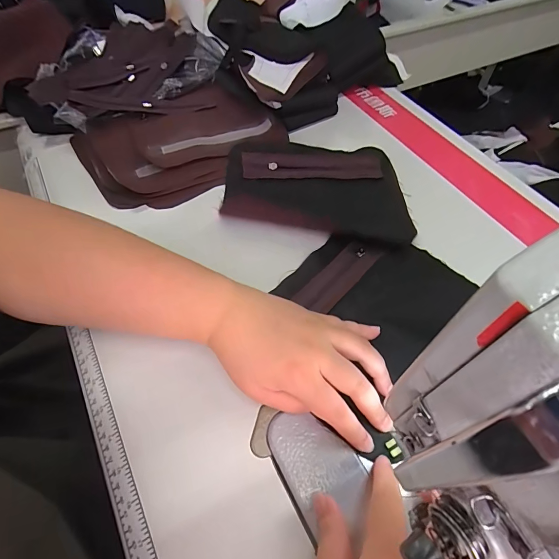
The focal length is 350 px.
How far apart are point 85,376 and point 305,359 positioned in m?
0.198

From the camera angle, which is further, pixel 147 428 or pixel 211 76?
pixel 211 76

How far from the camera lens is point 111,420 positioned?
0.925 feet

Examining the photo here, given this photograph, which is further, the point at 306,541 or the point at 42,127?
the point at 42,127

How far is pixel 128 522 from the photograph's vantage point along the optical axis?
0.251m

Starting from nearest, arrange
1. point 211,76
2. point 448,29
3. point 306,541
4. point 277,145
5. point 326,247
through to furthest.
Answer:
point 306,541 < point 326,247 < point 277,145 < point 211,76 < point 448,29

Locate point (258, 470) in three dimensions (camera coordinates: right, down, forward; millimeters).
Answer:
(-16, 140, 261)

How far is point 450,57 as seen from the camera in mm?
806

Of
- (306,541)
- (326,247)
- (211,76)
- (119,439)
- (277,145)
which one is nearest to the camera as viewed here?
(306,541)

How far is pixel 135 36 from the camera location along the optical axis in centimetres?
54.5

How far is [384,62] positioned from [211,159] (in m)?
0.298

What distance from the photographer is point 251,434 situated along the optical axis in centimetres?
27.4

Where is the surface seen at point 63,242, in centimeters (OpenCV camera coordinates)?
(-15.8, -2.7, 26.0)

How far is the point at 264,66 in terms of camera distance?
0.457 m

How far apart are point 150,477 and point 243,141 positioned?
0.375m

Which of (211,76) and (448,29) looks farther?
(448,29)

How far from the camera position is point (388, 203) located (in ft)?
1.344

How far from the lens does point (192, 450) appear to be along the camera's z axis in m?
0.269

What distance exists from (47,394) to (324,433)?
32.4cm

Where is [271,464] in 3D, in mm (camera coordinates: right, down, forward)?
(-6, 137, 263)

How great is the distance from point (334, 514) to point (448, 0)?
1.369 meters

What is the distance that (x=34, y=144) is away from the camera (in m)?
0.455

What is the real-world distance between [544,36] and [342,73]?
0.838 meters
